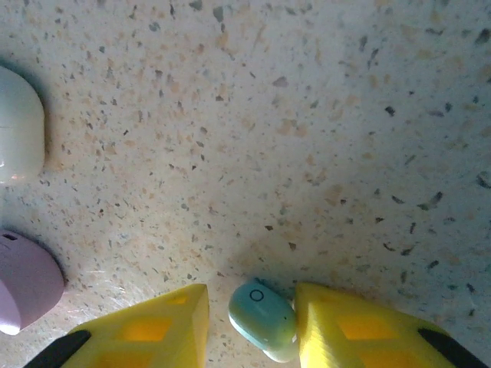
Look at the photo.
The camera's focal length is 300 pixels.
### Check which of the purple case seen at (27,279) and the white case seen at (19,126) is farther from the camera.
The purple case.

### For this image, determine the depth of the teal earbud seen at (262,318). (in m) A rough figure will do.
About 0.09 m.

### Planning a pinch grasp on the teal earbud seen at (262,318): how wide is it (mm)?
About 16 mm.

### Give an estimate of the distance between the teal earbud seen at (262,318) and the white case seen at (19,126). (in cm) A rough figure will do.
About 10 cm.

